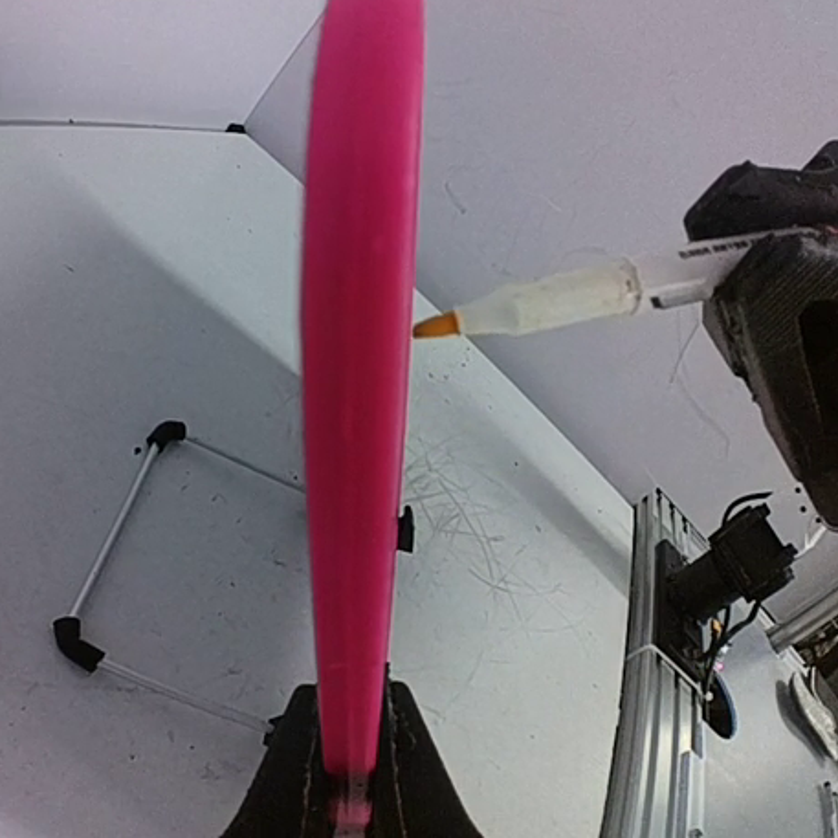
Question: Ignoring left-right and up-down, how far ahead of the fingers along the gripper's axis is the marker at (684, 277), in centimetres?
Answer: 2.5cm

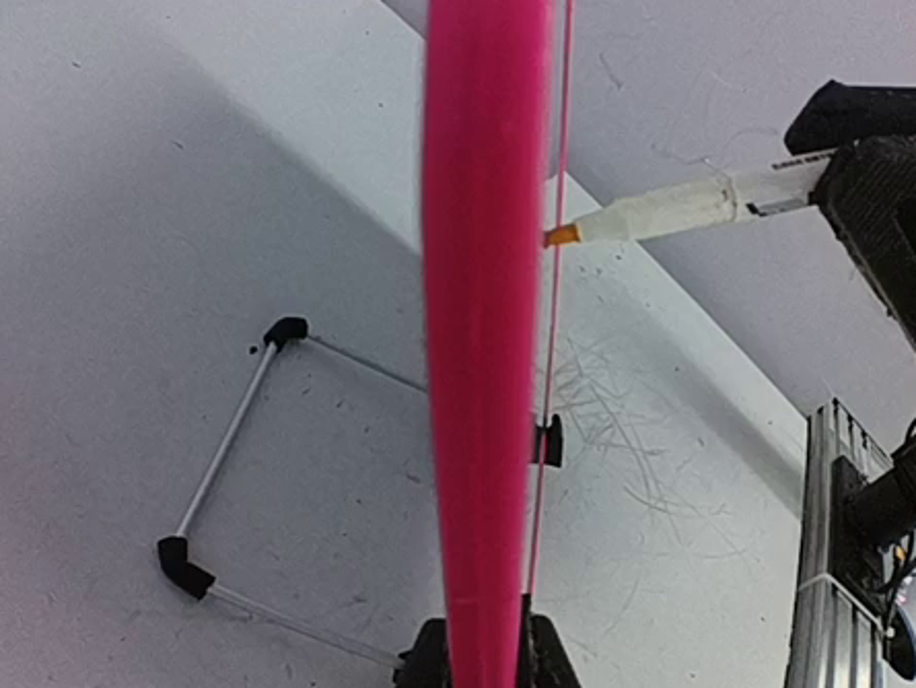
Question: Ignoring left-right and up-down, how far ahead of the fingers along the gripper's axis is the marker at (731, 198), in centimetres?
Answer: 5.5cm

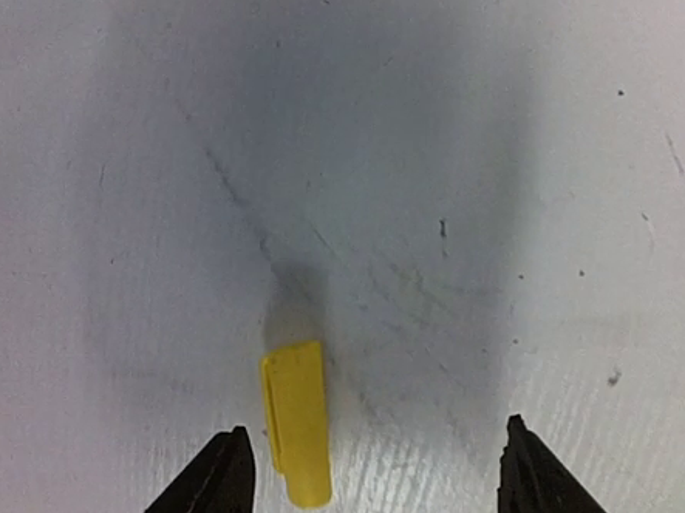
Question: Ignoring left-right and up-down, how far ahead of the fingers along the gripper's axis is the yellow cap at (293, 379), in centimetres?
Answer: 2.3cm

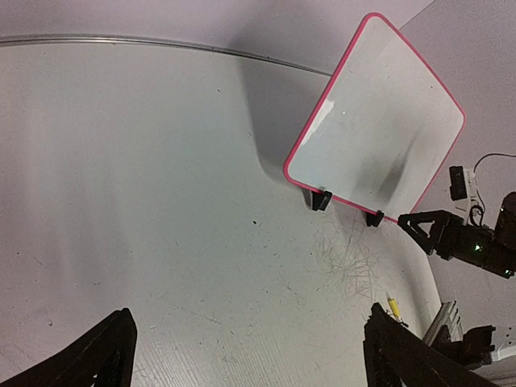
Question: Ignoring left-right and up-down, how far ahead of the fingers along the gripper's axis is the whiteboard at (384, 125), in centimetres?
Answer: 33.5cm

